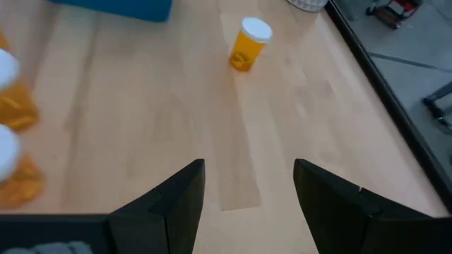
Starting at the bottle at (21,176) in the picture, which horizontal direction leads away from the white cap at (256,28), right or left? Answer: Left
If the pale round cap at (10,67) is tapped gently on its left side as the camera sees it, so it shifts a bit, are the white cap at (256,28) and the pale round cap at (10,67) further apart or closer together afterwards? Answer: Closer together
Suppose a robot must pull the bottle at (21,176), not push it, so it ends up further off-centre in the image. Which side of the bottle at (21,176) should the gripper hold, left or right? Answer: Left
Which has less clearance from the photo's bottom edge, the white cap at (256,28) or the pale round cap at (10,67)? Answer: The pale round cap
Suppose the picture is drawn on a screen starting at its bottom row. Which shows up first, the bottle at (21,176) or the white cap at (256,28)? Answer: The bottle
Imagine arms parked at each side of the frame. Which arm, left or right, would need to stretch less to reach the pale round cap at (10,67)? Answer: Left
